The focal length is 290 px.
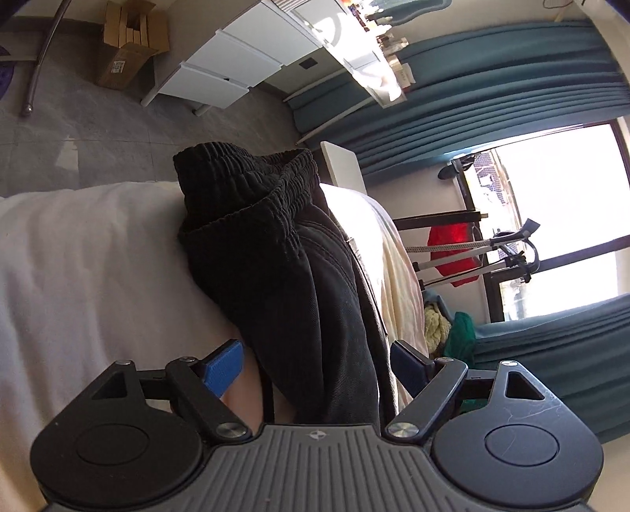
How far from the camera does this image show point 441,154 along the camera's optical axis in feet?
4.91

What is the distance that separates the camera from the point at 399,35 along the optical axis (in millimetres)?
1235

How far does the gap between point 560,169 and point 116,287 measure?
221.7cm

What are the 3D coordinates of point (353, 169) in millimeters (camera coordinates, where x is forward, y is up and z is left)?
(1300, 486, -148)

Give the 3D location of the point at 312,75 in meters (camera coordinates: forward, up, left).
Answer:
(1.534, 1.241, 0.056)

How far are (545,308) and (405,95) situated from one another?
164.1 centimetres

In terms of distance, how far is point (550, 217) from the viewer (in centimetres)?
147.1

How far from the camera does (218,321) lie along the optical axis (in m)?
0.21

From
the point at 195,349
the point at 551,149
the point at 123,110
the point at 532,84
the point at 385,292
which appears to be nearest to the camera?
the point at 195,349

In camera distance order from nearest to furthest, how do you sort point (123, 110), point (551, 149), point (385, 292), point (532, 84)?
point (385, 292)
point (123, 110)
point (532, 84)
point (551, 149)

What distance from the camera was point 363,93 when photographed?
153.8cm

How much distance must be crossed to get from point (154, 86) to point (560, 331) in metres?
2.43

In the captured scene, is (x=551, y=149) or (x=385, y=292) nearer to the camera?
(x=385, y=292)

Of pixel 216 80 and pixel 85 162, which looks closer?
pixel 85 162

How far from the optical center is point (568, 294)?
1440 mm

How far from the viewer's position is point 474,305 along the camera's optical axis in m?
1.70

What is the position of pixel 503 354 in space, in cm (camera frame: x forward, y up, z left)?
(155.2, -50.4, -115.0)

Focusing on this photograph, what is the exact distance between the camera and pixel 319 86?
1.61m

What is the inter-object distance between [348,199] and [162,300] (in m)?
0.46

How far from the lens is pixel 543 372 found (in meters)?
1.44

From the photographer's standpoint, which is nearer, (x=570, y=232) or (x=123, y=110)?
(x=123, y=110)

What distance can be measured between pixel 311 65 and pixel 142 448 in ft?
6.16

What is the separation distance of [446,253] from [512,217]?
0.75 meters
